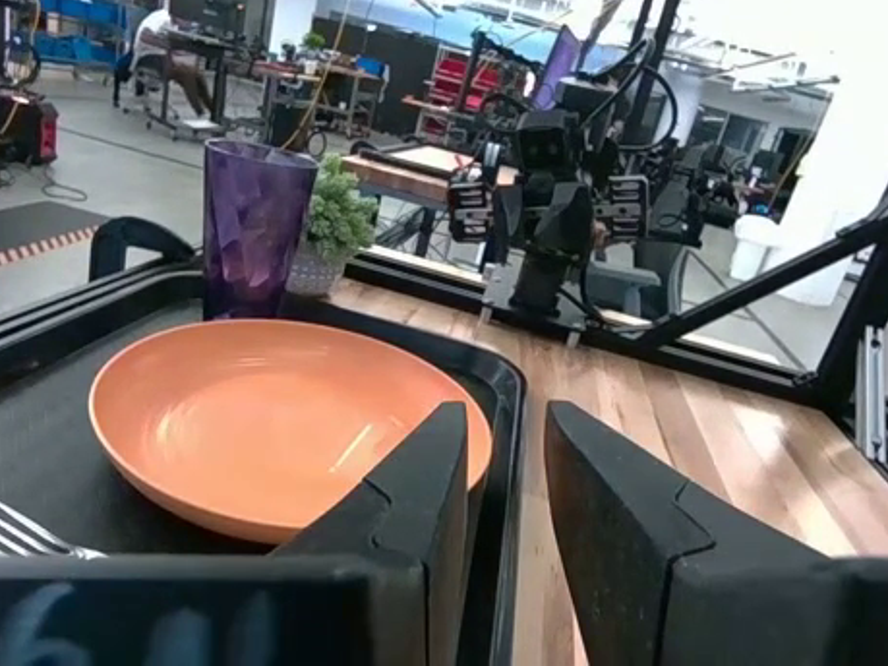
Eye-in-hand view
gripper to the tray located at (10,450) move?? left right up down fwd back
left 10.3 inches, then down 5.1 inches, then forward 8.1 inches
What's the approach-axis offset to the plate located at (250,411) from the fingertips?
11.6 inches
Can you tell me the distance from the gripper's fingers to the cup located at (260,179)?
16.7 inches
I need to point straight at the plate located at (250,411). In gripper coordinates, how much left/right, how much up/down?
left 6.1 inches, then down 6.0 inches
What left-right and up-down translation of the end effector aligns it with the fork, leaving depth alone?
left 8.6 inches, then down 5.5 inches
